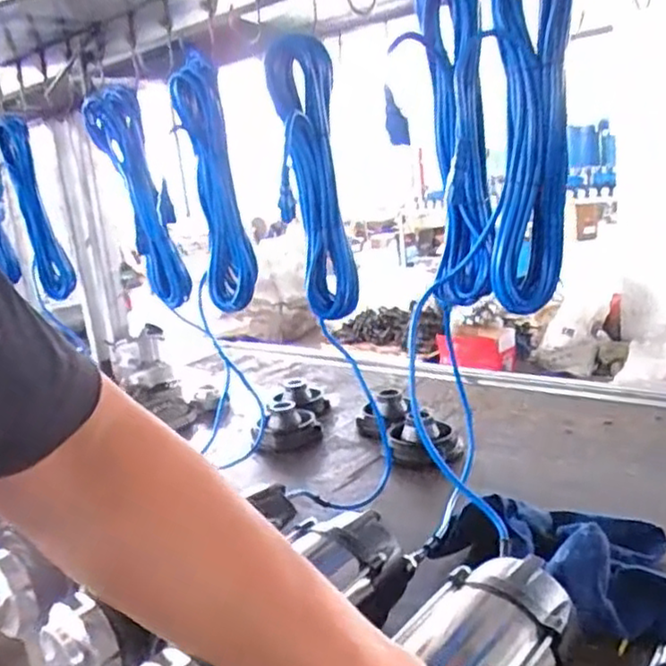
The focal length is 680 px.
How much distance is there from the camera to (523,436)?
1.261m

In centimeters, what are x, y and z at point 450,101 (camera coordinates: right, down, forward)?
(12.2, -23.9, 69.7)

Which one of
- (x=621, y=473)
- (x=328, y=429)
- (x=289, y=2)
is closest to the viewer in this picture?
(x=289, y=2)

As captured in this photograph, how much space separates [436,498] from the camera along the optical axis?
105.7 centimetres

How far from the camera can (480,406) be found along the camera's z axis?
1.323 m

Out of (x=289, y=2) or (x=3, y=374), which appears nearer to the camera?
(x=3, y=374)

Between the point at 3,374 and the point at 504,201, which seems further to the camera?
the point at 504,201

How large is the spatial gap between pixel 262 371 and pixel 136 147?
0.859 metres

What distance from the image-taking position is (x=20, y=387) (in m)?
0.324

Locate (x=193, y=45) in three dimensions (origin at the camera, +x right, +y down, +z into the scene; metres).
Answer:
(-0.211, -0.436, 1.022)

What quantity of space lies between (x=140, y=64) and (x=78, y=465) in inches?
36.80

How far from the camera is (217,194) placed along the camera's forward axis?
104.6cm

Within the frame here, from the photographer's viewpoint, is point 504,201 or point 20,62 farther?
point 20,62

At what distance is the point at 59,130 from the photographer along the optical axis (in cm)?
179.6

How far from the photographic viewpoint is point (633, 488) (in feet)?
3.311

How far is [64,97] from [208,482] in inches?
47.92

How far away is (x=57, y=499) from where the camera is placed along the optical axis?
1.138ft

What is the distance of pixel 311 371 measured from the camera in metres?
1.865

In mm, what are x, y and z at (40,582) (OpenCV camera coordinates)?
(-336, 287, 777)

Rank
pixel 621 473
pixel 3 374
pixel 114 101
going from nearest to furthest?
pixel 3 374
pixel 621 473
pixel 114 101

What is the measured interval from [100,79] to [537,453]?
1033 mm

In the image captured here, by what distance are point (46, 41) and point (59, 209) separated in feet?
2.070

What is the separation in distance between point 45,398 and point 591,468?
97.0 cm
